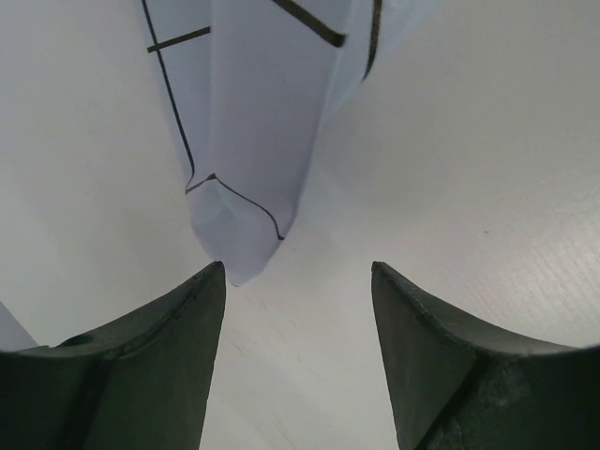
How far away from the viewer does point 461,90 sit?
14.3 centimetres

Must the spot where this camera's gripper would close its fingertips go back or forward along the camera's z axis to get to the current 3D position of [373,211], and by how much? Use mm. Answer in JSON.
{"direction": "forward", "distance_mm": 28}

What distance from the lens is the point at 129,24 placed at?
19.2cm

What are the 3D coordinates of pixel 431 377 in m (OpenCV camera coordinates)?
(0.029, 0.034, 0.082)

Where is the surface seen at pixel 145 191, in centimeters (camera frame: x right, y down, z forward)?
(-10.1, -2.2, 23.5)

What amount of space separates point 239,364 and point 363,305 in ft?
0.379

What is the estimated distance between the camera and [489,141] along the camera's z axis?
14.5 centimetres

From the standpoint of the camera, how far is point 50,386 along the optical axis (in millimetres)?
50

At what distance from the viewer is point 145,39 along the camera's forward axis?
0.191 meters

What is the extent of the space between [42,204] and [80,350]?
0.282 metres

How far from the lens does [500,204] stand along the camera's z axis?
6.03 inches

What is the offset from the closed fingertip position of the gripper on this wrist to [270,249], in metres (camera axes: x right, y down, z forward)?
(-0.016, -0.005, 0.058)

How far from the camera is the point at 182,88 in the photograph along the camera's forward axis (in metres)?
0.189

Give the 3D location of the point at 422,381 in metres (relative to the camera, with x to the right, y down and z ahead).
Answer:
(0.029, 0.038, 0.088)

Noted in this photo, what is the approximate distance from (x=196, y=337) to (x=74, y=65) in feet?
0.659

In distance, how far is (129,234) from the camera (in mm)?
258

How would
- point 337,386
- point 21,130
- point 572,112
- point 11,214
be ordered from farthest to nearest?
point 11,214 → point 21,130 → point 337,386 → point 572,112

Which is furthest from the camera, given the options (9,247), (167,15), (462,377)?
(9,247)

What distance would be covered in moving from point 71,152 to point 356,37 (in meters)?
0.211

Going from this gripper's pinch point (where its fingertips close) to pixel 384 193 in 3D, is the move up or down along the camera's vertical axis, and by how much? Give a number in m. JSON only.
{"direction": "up", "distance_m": 0.034}

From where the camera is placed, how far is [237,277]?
0.224m

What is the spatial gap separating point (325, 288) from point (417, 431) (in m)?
0.117

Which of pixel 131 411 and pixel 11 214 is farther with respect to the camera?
pixel 11 214

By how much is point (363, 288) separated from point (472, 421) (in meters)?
0.131

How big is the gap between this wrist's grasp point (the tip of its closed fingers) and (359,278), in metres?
0.057

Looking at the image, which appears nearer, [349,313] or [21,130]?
[349,313]

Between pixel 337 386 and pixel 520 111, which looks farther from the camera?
pixel 337 386
